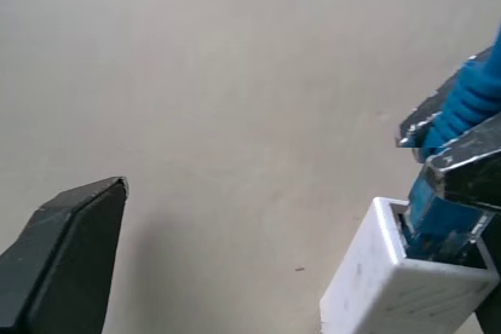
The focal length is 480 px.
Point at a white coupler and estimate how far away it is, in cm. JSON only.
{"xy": [404, 294], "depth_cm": 8.4}
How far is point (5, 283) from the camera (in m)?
0.063
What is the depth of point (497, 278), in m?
0.079
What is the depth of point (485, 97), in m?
0.066
